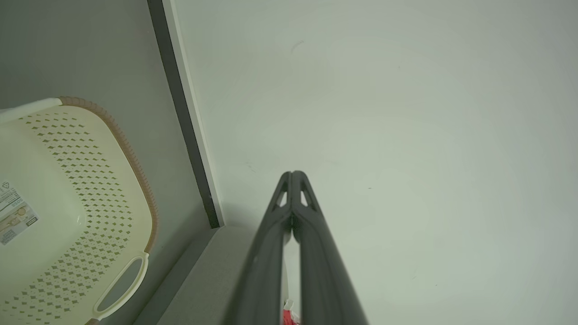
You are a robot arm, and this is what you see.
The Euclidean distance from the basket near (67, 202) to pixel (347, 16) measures 523 millimeters.
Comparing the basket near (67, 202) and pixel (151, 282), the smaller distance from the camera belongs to the basket near (67, 202).
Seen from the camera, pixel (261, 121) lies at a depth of 487 millimeters.
